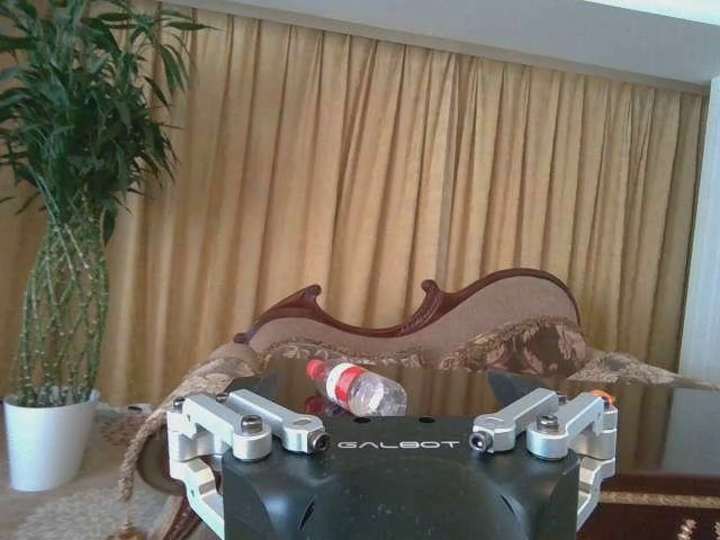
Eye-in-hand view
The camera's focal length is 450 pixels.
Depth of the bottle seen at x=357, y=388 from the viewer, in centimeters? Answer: About 61.6 cm
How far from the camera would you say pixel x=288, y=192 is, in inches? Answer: About 102.2 in
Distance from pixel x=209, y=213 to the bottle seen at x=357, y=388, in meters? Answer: About 2.160 m
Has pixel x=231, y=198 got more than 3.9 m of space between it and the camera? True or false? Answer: False
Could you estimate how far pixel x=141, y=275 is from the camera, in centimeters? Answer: About 248.8 cm
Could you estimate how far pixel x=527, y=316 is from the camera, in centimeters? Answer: About 212.7 cm
